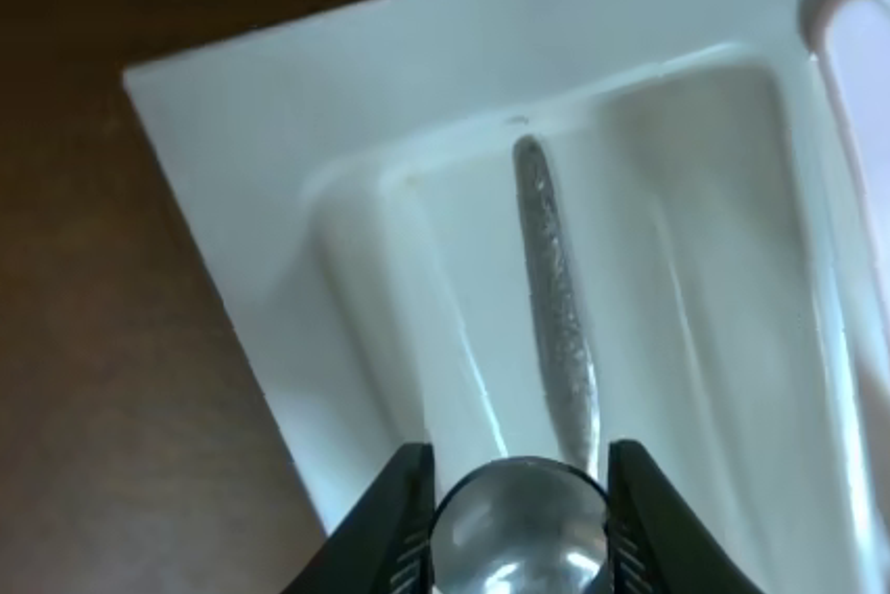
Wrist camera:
Q: From fingertips to the spoon at pixel 556,341, what's the distance? I need it in mm.
A: 68 mm
